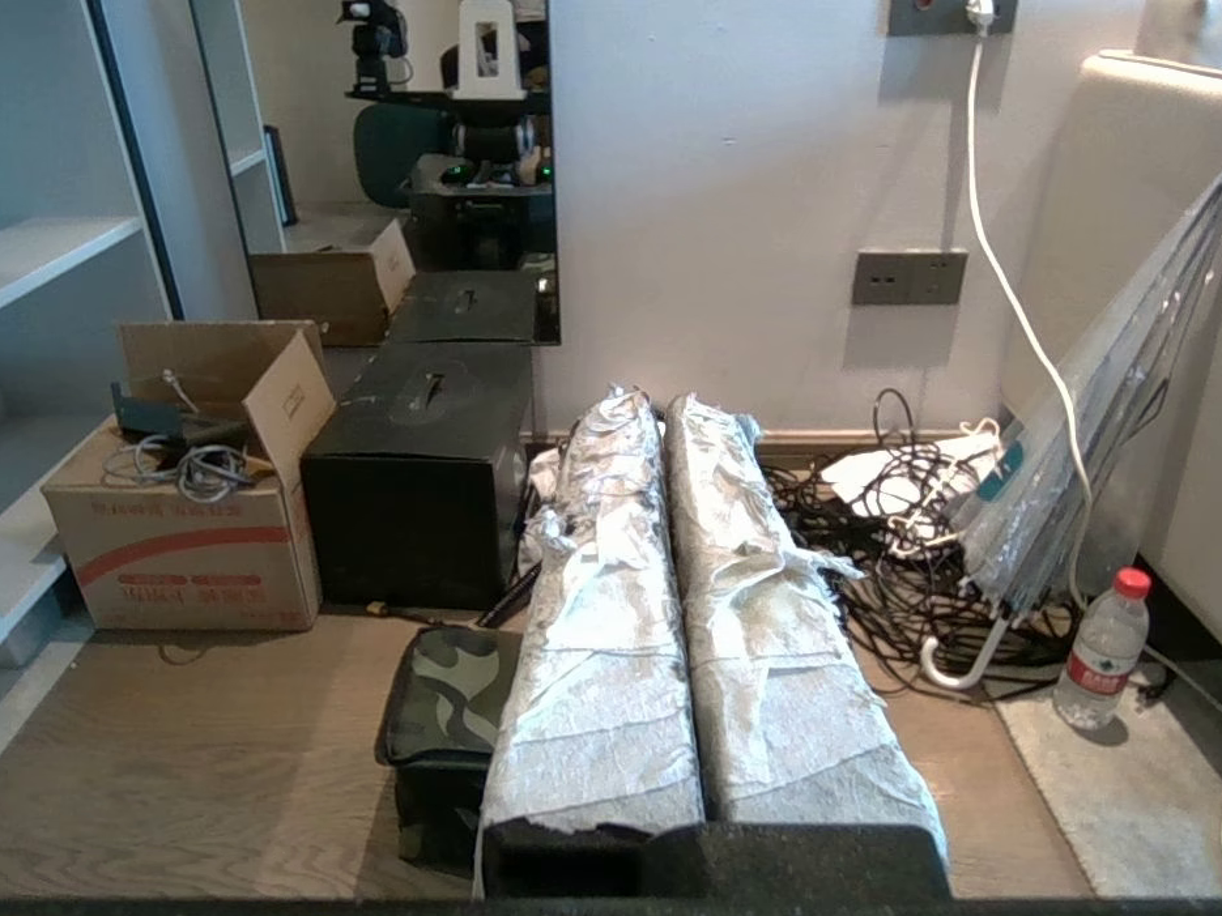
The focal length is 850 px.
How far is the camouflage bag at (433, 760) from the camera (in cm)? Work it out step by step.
Actual size ≈ 23.7 cm
Opposite edges: (411, 862), (463, 627)
Size in pixels = √((463 − 411)² + (862 − 627)²) = 241 px
Depth = focal length × actual size ÷ size in pixels = 850 × 23.7 ÷ 241 = 83.6 cm
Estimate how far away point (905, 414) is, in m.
1.479
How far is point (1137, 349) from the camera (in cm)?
90.5
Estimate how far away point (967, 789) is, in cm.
93.2
